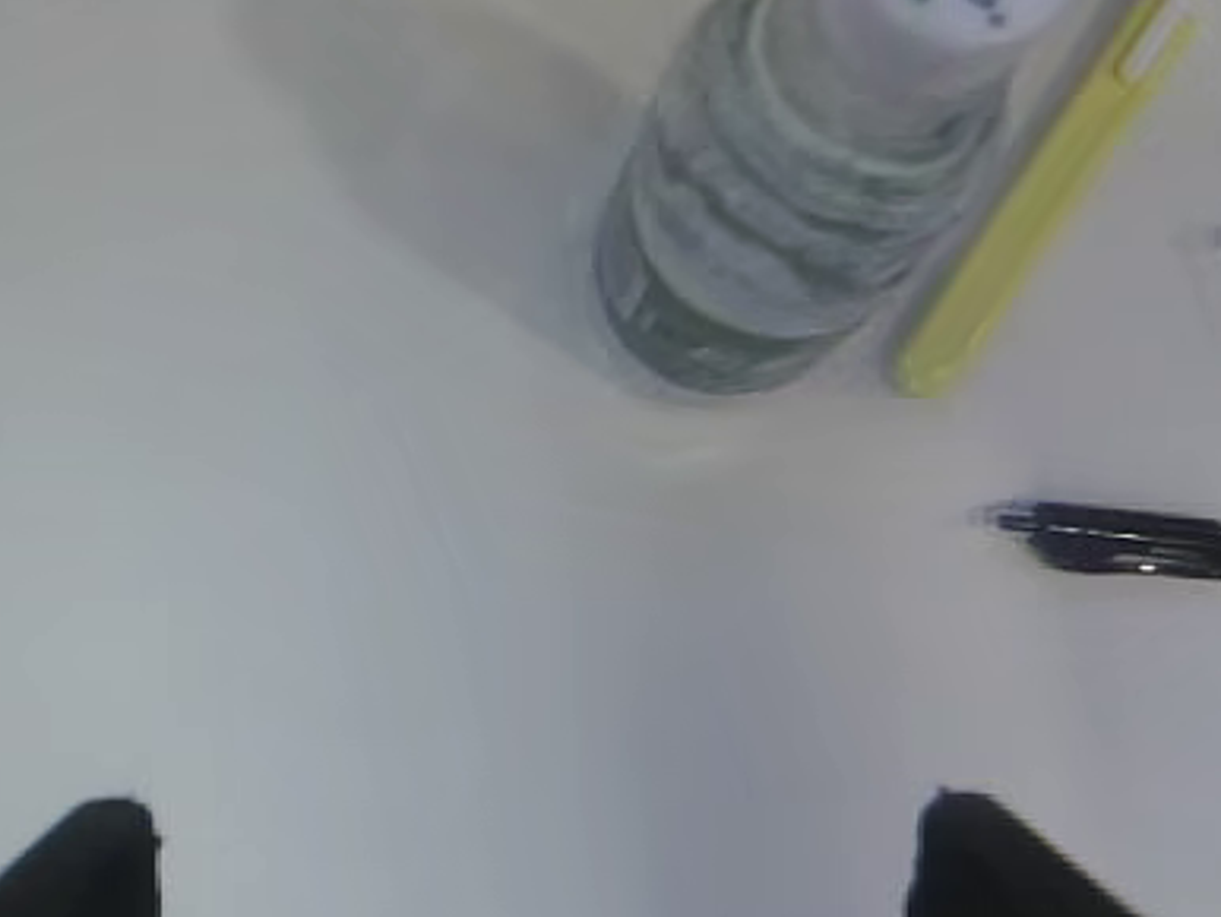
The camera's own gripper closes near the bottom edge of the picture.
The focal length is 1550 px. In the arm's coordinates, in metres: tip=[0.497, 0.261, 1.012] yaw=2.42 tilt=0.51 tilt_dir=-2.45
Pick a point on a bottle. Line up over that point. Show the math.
Bottle: pixel (827, 121)
Going straight down, the gripper lands at: (429, 776)
Offset right in the picture ≈ 0.053 m
Offset up in the picture ≈ 0.101 m
Picture right, in the arm's axes = (cos(yaw), sin(yaw)) = (cos(2.42), sin(2.42)) = (-0.751, 0.661)
Picture up, in the arm's axes = (-sin(yaw), cos(yaw)) = (-0.661, -0.751)
Move = offset right × picture right + offset up × picture up = 0.053 × (-0.751, 0.661) + 0.101 × (-0.661, -0.751) = (-0.107, -0.041) m
Target = tip + move = (0.497, 0.261) + (-0.107, -0.041) = (0.390, 0.220) m
Length of the move = √((-0.107)² + (-0.041)²) = 0.115 m
Lined up before the move (within 0.02 m)? 0.115 ≥ 0.02, so no
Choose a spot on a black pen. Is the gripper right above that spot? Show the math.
Black pen: pixel (1099, 542)
Going straight down, the gripper lands at: (429, 776)
Offset right in the picture ≈ 0.157 m
Offset up in the picture ≈ 0.054 m
Picture right, in the arm's axes = (cos(yaw), sin(yaw)) = (cos(2.42), sin(2.42)) = (-0.751, 0.661)
Picture up, in the arm's axes = (-sin(yaw), cos(yaw)) = (-0.661, -0.751)
Move = offset right × picture right + offset up × picture up = 0.157 × (-0.751, 0.661) + 0.054 × (-0.661, -0.751) = (-0.154, 0.063) m
Target = tip + move = (0.497, 0.261) + (-0.154, 0.063) = (0.343, 0.324) m
Length of the move = √((-0.154)² + 0.063²) = 0.166 m
Lined up (within 0.02 m)? 0.166 ≥ 0.02, so no
